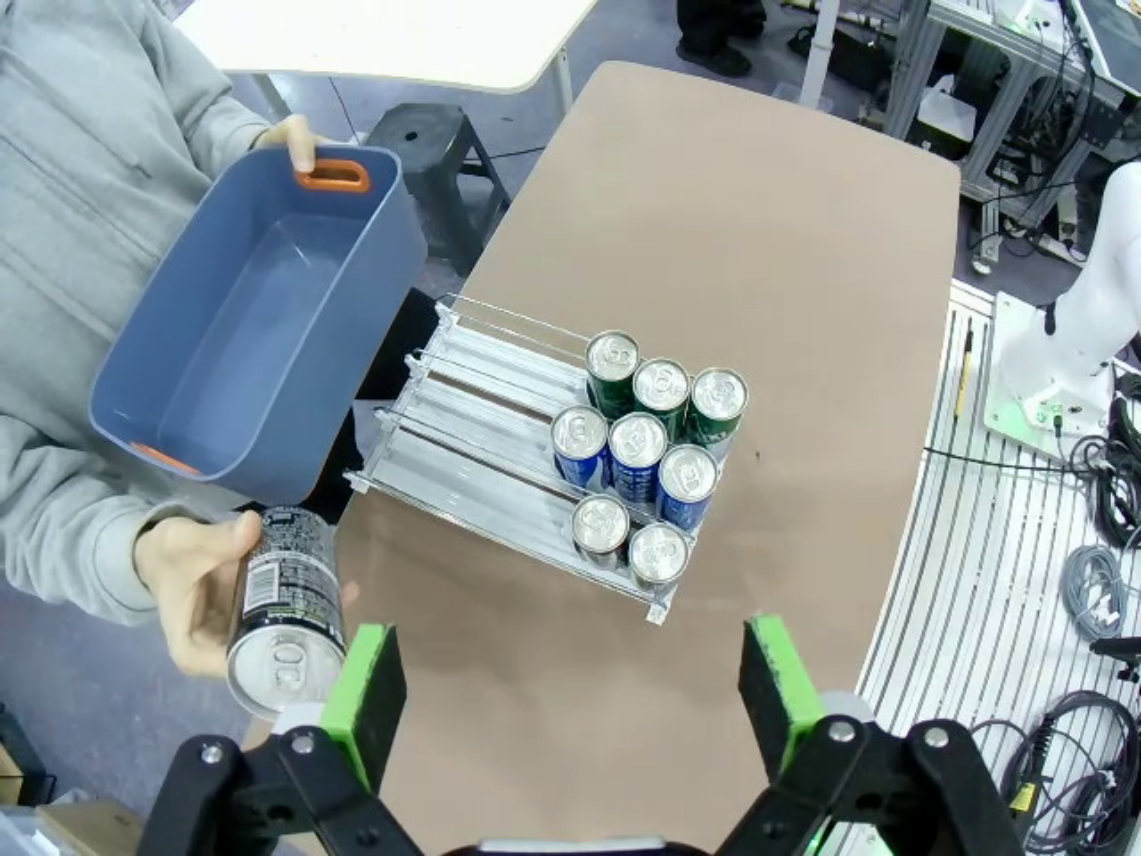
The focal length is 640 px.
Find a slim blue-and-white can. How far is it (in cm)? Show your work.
Location: (580, 428)
Opposite edges: (556, 450), (607, 447)
Apparent span = √((607 - 556)² + (450 - 447)²) = 51 px
True span ≈ 4.5 cm
Depth = focal length · true span / apparent span = 640 · 4.5 / 51 = 56.5 cm
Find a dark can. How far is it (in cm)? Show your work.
Location: (660, 378)
Opposite edges: (635, 400), (687, 400)
Apparent span = 687 - 635 = 52 px
True span ≈ 4.6 cm
Depth = focal length · true span / apparent span = 640 · 4.6 / 52 = 56.6 cm
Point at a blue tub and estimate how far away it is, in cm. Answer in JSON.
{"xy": [236, 366], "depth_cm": 55.8}
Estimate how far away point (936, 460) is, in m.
0.799
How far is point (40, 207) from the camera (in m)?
0.381
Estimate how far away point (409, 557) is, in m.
0.683
